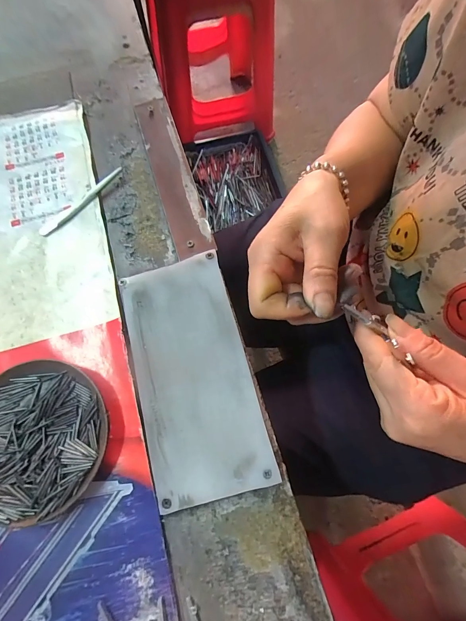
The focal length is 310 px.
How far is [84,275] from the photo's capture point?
29.6cm

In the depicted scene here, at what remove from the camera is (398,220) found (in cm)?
29.1

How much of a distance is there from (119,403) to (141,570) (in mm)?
119

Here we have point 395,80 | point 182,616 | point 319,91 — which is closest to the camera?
point 182,616

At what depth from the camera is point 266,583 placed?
22.5 cm

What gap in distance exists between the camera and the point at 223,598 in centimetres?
22.3

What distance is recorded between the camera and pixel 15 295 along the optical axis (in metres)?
0.294

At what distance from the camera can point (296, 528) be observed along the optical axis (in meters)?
0.234

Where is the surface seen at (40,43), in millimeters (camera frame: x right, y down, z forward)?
(-249, -345, 404)

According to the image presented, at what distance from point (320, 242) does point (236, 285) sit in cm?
25.7

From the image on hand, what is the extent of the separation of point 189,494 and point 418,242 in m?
0.273

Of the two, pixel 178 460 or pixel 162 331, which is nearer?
pixel 178 460

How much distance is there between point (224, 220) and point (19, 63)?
0.692 m

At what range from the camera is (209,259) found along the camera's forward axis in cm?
29.0

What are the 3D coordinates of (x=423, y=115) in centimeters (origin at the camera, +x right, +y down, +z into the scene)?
(15.2, -15.6, 25.0)

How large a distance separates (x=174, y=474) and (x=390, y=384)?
6.65 inches

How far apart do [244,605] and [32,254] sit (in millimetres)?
344

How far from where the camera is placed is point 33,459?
242 mm

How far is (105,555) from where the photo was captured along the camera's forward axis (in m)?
0.231

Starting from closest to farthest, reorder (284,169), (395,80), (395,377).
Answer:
(395,377)
(395,80)
(284,169)

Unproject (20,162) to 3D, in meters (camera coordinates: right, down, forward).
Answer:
(-0.233, -0.161, 0.342)

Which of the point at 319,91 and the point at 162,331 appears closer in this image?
the point at 162,331

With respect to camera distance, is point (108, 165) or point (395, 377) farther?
point (108, 165)
